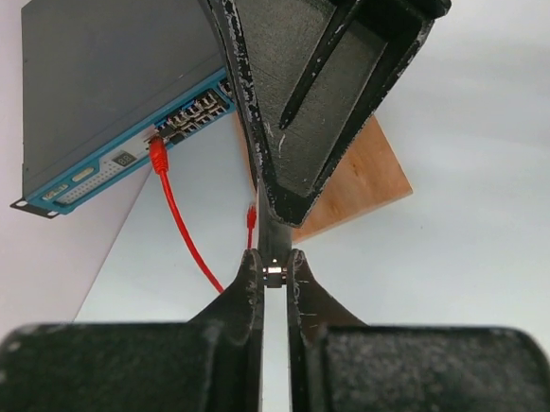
(1) For pixel <221, 97> and pixel <453, 63>, which is farther from the camera? Tell me briefly.
Solution: Of pixel <221, 97> and pixel <453, 63>, the one sitting further away is pixel <453, 63>.
(2) which of pixel <286, 405> and pixel <405, 19> does the camera see from farther away
Tell me briefly.
Solution: Ranking pixel <286, 405> and pixel <405, 19> by depth, the farther comes out as pixel <405, 19>.
(3) Any idea how far pixel <286, 405> is from pixel <83, 163>? Tell me briefly.
Solution: Taking depth into account, pixel <286, 405> and pixel <83, 163> are 12.4 inches apart.
(4) Need to know if pixel <83, 163> is further from the camera than pixel <449, 196>. Reply YES or NO.
Solution: NO
